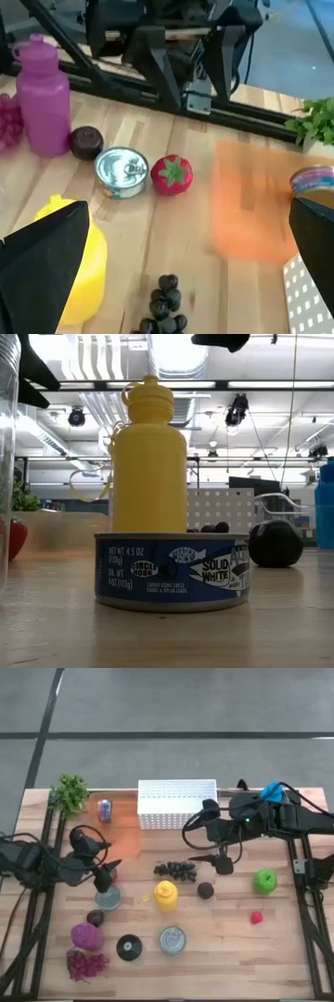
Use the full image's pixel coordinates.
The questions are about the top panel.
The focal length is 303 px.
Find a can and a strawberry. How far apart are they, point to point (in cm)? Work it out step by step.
Can: pixel (121, 173), depth: about 47.1 cm
Strawberry: pixel (172, 175), depth: about 45.8 cm
Difference across the image: about 7.9 cm
Depth difference = 47.1 - 45.8 = 1.3 cm
Straight-line distance = sqrt(difference across the image^2 + depth difference^2) = sqrt(7.9^2 + 1.3^2) = 8.0 cm
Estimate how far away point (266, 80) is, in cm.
253.9
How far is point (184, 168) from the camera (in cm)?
46.6
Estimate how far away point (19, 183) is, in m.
0.462
